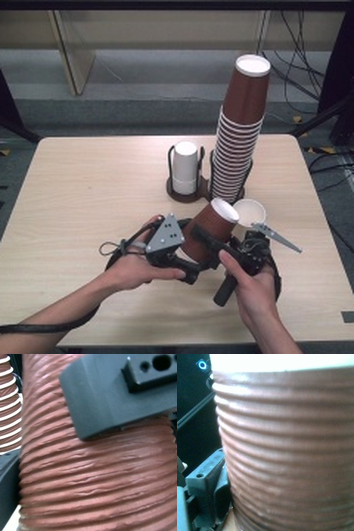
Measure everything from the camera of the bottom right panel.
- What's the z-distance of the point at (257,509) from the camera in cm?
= 6.4
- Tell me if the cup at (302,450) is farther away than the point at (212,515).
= No
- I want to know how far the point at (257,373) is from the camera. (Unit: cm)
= 4.9
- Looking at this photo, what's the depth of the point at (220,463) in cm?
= 8.0
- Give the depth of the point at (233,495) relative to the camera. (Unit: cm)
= 7.2
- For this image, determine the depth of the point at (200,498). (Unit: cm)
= 6.8
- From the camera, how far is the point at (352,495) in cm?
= 5.7
